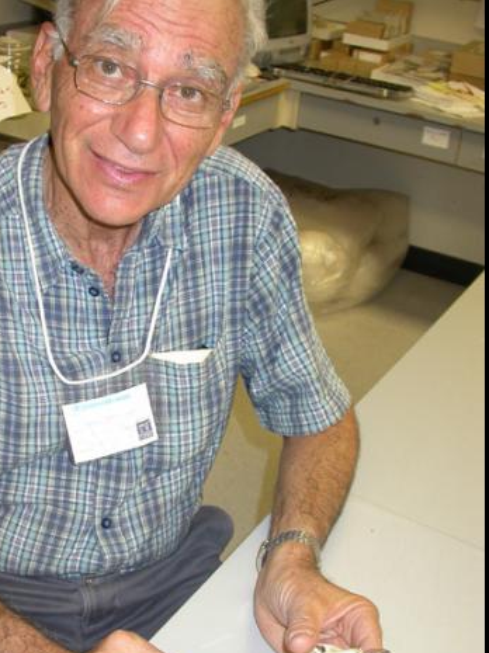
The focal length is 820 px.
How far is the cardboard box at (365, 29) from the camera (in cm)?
324.0
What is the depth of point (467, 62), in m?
3.066
